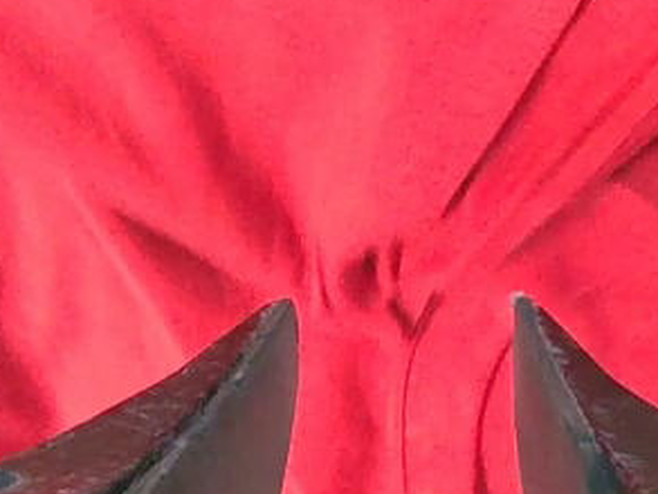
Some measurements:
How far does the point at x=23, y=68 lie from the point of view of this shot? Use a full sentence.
Judging by eye, the point at x=23, y=68 is 22.7 cm from the camera.
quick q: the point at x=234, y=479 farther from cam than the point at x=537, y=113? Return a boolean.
false
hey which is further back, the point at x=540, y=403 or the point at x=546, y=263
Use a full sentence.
Between the point at x=540, y=403 and the point at x=546, y=263, the object deeper in the scene is the point at x=546, y=263.
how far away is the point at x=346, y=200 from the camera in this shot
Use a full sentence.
Looking through the camera, the point at x=346, y=200 is about 20.7 cm away.
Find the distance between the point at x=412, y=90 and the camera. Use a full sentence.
Relative to the camera, the point at x=412, y=90 sits at a depth of 18.5 cm.
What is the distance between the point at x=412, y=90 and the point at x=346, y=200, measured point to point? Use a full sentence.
In the real scene, the point at x=412, y=90 and the point at x=346, y=200 are separated by 3.4 cm, point to point.
